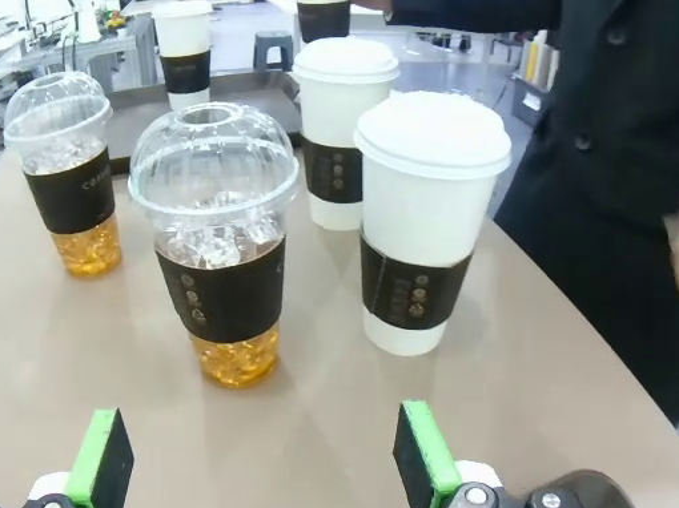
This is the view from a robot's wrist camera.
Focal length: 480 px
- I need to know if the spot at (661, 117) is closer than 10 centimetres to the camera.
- no
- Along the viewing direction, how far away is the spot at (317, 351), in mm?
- Looks like 341 millimetres.
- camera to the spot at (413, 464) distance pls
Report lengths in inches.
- It's 4 inches away.
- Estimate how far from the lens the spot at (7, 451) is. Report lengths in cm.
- Its depth is about 25 centimetres.
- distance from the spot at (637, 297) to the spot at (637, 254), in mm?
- That's roughly 43 millimetres.
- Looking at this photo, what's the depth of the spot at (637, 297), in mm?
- The spot at (637, 297) sits about 397 millimetres away.
